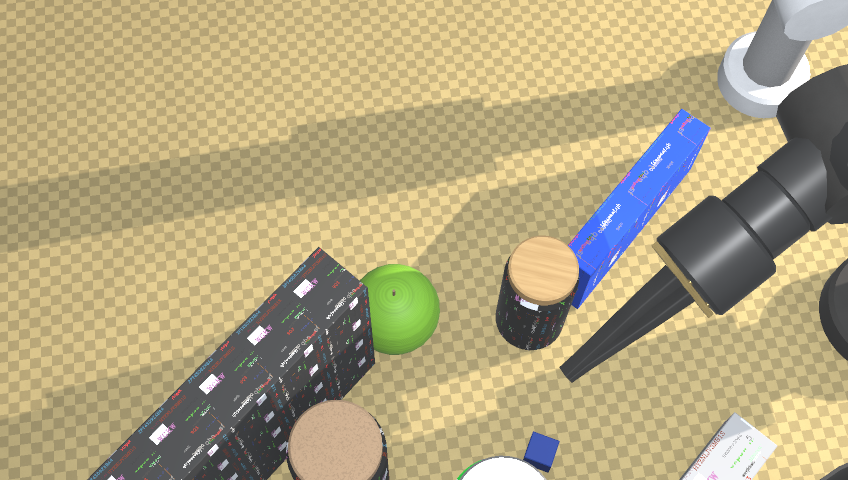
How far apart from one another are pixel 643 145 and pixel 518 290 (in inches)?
11.38

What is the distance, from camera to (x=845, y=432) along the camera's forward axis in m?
1.052

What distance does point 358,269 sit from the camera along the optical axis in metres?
1.112

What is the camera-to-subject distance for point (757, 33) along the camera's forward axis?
1.120 metres

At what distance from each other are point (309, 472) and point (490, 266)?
0.316m

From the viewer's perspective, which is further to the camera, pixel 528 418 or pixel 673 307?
pixel 528 418

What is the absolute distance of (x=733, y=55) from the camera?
1172 millimetres

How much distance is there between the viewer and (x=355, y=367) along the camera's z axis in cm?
102.2

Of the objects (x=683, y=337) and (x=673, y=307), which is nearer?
(x=673, y=307)

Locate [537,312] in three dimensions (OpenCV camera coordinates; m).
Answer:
(0.098, 0.062, 0.978)

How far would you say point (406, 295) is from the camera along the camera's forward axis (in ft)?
3.345

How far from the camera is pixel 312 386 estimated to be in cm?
94.7

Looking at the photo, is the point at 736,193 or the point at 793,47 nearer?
the point at 736,193

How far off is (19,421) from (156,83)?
1.227 ft

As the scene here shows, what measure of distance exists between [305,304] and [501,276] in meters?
0.284

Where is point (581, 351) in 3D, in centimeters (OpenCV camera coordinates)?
(13.2, 9.4, 95.3)

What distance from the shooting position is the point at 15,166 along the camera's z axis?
1153mm
